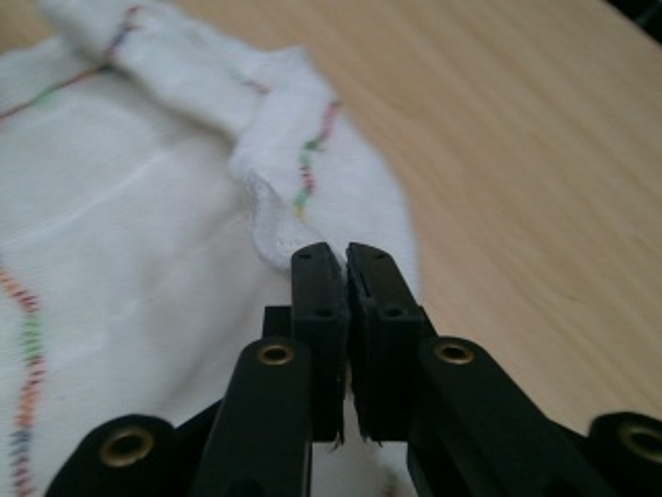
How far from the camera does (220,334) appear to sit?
0.507ft

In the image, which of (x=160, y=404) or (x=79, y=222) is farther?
(x=79, y=222)

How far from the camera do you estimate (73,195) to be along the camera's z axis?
0.548 ft

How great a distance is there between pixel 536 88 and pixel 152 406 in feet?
0.916

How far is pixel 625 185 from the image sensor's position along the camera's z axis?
261 millimetres

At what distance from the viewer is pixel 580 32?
1.095 ft

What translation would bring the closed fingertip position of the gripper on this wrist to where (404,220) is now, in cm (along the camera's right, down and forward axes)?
(3.0, -1.9, 8.7)

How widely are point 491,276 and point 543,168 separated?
8.3cm

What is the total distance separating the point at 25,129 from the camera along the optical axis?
0.176 meters

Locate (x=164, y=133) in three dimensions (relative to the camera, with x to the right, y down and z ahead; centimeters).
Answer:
(-7.2, -5.0, 19.0)

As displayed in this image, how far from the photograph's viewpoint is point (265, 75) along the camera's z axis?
0.739ft

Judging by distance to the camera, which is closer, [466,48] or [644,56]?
[466,48]

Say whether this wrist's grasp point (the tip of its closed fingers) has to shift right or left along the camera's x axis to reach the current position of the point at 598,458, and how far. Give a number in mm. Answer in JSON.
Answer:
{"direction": "right", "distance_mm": 31}

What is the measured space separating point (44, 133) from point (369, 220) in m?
0.140

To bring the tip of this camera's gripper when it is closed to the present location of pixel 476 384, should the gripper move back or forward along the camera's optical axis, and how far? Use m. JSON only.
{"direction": "back", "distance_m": 0.049}

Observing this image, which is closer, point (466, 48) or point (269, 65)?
point (269, 65)

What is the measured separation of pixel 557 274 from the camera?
8.48 inches

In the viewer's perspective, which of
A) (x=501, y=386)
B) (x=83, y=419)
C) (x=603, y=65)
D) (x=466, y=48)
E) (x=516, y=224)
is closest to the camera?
(x=501, y=386)

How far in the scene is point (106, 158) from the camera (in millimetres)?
177

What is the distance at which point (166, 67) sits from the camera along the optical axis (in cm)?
18.8

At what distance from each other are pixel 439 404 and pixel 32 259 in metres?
0.150

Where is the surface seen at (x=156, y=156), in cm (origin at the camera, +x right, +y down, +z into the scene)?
(-7.3, -3.9, 18.4)

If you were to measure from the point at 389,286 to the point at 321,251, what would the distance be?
0.025 m

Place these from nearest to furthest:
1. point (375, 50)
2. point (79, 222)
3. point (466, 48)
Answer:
point (79, 222) < point (375, 50) < point (466, 48)

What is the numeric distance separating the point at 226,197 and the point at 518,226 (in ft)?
0.458

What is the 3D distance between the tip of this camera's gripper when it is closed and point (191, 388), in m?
0.064

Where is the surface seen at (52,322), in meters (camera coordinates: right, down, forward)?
(-0.088, 0.023, 0.137)
